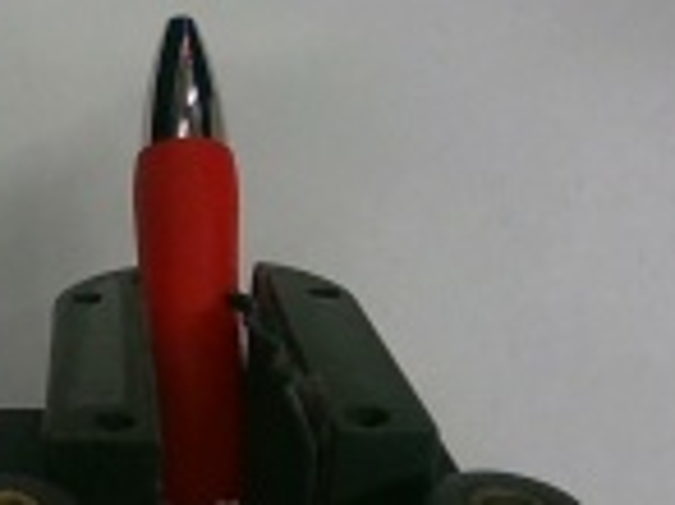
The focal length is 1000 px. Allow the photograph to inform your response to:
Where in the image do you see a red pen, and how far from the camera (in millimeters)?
(185, 259), 100 millimeters

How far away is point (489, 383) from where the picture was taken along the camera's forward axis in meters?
0.148

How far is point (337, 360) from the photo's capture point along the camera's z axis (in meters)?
0.087

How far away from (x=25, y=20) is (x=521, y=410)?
0.096 m

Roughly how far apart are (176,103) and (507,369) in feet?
0.219

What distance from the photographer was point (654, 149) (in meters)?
0.171

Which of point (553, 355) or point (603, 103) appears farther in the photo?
point (603, 103)

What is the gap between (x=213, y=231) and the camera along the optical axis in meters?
0.102

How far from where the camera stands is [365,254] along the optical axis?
0.152 meters

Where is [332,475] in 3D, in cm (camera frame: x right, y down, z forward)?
(-0.1, 1.7, 7.6)

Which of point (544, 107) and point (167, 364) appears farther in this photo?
point (544, 107)

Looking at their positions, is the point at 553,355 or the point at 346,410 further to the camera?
the point at 553,355

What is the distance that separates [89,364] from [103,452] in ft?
0.046

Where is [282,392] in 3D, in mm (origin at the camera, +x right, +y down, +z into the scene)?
(-5, 12, 86)

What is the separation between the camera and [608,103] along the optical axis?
0.566ft

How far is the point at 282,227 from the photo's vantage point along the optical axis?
0.151m

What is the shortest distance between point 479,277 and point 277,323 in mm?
65

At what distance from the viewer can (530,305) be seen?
154 mm
